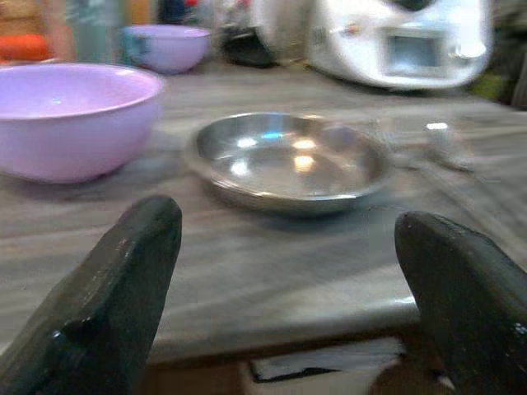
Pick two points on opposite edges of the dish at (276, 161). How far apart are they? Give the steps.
Physical span ≈ 14.5 cm
Endpoints: (185, 150), (388, 176)
Span in the image = sqrt((388 - 185)^2 + (176 - 150)^2) = 205 px
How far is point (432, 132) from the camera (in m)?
0.338
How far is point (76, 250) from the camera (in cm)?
18.8
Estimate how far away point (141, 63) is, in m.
0.545
